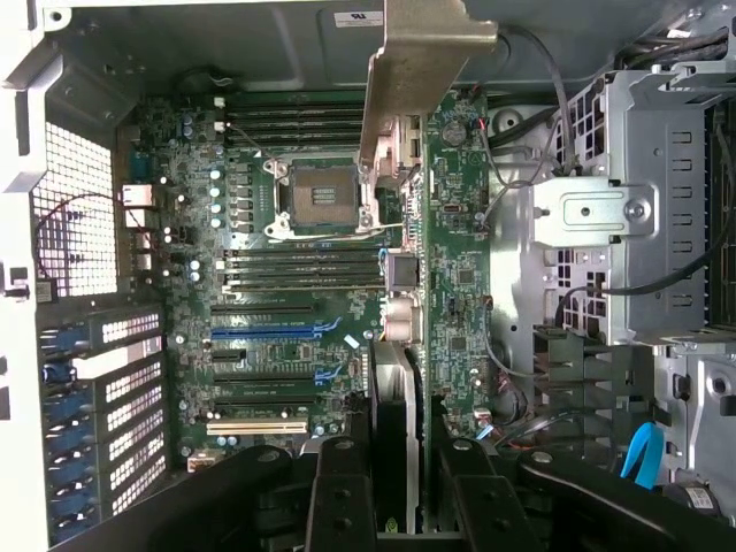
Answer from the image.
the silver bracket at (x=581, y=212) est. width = 0.047 m.
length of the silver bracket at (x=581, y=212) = 0.089 m.
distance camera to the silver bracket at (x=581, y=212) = 0.313 m.
